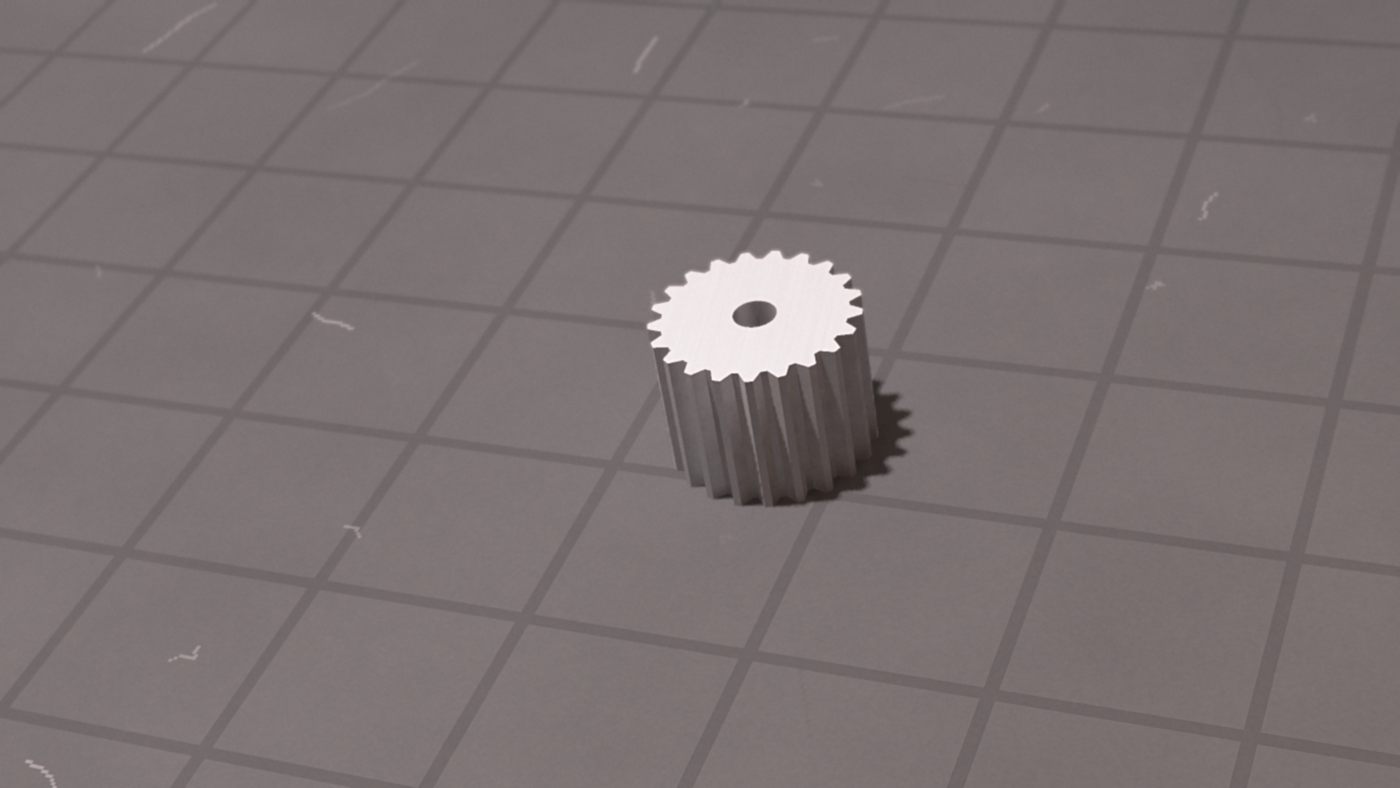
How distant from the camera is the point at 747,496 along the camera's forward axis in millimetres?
310

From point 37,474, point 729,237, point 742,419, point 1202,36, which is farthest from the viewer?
point 1202,36

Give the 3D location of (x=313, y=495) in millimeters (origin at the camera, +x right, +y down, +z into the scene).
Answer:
(-54, 14, 325)

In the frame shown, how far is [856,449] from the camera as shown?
0.313m

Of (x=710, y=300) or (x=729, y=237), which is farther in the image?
(x=729, y=237)

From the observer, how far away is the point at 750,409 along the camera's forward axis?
299mm

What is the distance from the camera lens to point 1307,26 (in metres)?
0.385

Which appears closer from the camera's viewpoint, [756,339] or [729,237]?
[756,339]

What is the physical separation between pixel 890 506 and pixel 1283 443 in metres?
0.052

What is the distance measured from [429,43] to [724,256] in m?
0.095

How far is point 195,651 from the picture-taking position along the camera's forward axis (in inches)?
11.94

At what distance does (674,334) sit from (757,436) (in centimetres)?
1.8

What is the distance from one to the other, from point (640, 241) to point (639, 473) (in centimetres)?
5.6

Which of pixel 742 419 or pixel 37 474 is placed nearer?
pixel 742 419

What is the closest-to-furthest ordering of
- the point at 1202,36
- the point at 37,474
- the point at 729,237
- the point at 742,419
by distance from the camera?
the point at 742,419 < the point at 37,474 < the point at 729,237 < the point at 1202,36

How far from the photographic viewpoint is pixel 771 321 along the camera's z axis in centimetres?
30.6

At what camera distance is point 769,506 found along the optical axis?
0.309 metres

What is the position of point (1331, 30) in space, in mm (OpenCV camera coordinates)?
(104, -60, 383)

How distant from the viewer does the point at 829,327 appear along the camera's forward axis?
303mm

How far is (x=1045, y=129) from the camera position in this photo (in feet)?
1.220

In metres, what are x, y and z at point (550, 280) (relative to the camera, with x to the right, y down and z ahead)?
(-0.023, -0.018, 0.358)

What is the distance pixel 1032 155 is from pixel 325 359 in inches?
4.52

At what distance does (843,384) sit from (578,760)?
0.201 feet
